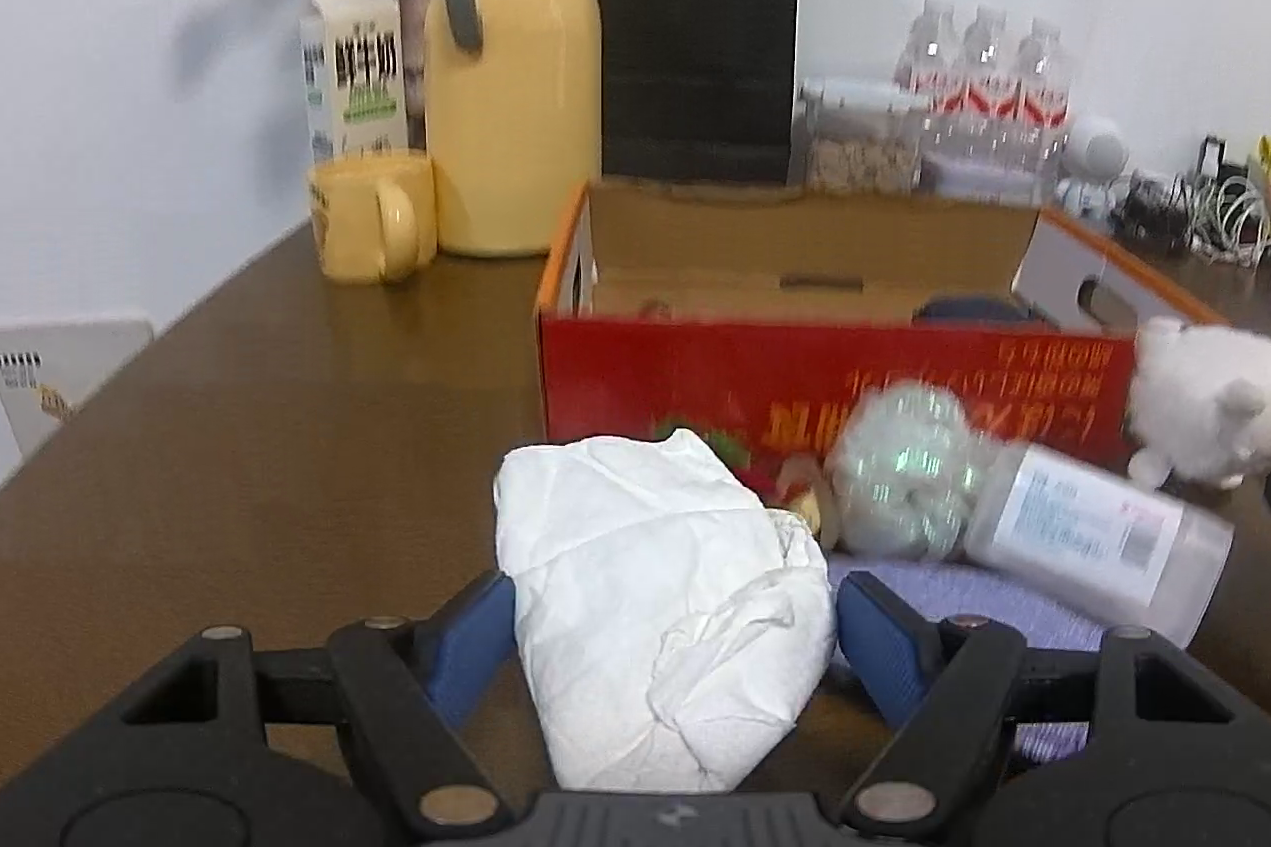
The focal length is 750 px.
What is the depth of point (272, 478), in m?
0.29
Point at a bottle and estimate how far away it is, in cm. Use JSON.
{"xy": [1095, 535], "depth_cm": 19.3}
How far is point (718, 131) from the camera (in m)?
0.63
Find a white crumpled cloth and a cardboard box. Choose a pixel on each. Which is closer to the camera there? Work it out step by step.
White crumpled cloth: at (659, 600), depth ≈ 13.7 cm
Cardboard box: at (835, 374), depth ≈ 27.9 cm
Depths: 13.7 < 27.9
Closer: white crumpled cloth
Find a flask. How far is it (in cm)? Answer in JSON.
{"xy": [514, 66], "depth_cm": 47.6}
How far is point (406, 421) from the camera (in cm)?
33.4
